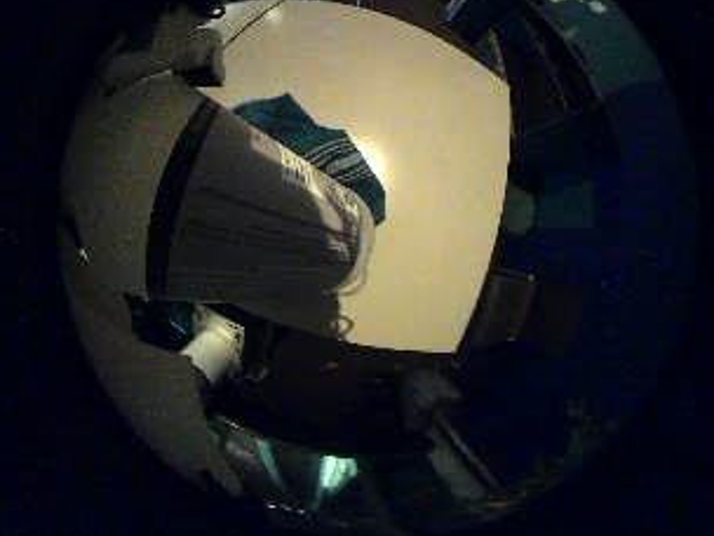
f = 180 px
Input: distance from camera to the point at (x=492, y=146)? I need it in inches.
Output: Approx. 11.2in
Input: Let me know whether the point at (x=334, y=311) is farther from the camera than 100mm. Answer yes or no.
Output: Yes
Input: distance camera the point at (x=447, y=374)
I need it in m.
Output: Approx. 1.377m
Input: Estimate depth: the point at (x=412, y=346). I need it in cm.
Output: Approx. 35.9cm
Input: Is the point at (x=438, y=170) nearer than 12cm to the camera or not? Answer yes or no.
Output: No
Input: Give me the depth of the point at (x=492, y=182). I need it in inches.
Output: Approx. 11.9in
